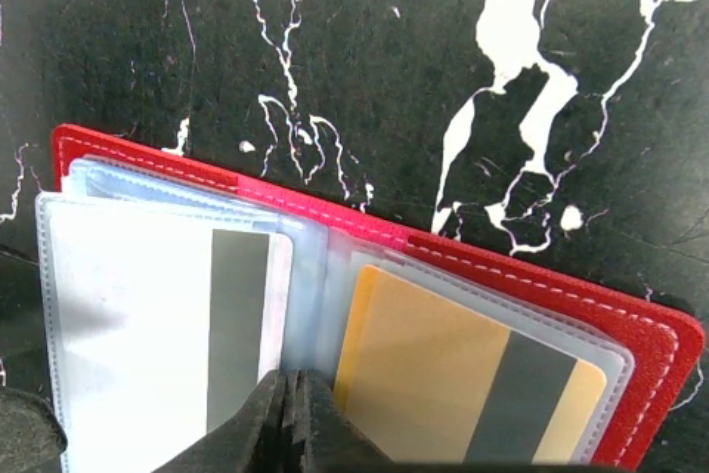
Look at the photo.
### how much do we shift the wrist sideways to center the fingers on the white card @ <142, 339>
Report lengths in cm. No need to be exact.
Best guess: 4 cm left.

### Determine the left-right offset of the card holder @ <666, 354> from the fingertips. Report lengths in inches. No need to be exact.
I'd say 3 in right.

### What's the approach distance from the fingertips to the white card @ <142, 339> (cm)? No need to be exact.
Approx. 1 cm.

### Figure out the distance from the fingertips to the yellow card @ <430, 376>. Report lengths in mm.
The yellow card @ <430, 376> is 41 mm away.

